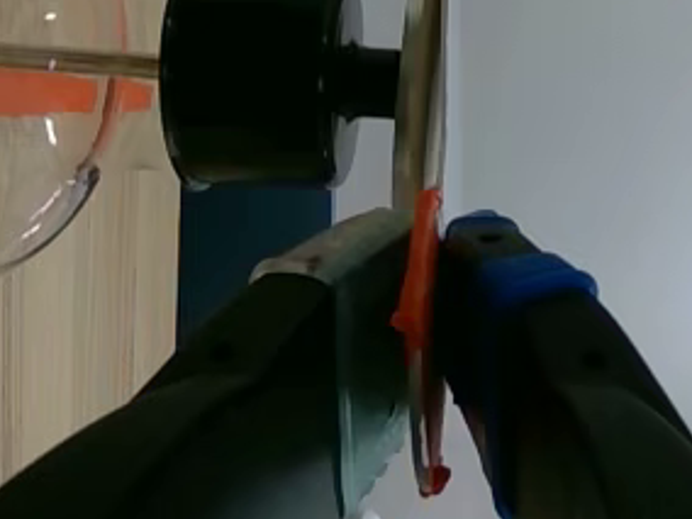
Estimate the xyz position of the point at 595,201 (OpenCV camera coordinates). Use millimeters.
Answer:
(437, -102, 1634)

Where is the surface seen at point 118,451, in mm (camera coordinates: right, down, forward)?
(-16, 14, 75)

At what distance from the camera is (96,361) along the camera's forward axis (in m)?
0.46

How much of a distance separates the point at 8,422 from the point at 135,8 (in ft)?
0.86

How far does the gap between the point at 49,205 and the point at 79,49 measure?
3.1 centimetres

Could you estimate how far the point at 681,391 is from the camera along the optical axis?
2357 millimetres

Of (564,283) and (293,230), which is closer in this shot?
(564,283)

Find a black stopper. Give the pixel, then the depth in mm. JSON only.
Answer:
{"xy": [257, 98], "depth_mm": 147}

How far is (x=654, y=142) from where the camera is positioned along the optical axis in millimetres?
1464

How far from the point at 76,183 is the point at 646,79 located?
128.8 centimetres

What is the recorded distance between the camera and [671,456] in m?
0.07

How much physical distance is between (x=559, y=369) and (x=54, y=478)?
0.139 feet

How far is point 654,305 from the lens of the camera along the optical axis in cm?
196.8

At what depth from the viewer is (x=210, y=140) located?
0.495 ft

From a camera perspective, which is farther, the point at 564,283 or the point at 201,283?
the point at 201,283

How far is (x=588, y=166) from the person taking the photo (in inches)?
60.93

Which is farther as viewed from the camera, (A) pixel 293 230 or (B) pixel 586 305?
(A) pixel 293 230

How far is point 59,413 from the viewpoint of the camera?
0.42 m
